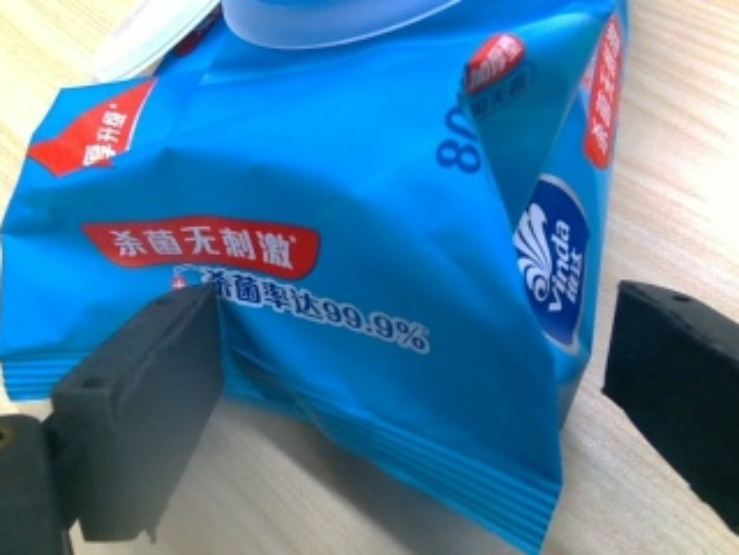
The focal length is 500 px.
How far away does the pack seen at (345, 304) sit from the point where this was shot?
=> about 7.6 cm
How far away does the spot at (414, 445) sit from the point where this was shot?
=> about 7.6 cm
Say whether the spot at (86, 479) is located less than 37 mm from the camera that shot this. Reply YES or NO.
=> NO
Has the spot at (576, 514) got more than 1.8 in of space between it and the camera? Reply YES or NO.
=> YES
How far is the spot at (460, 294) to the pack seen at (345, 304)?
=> about 1.8 cm
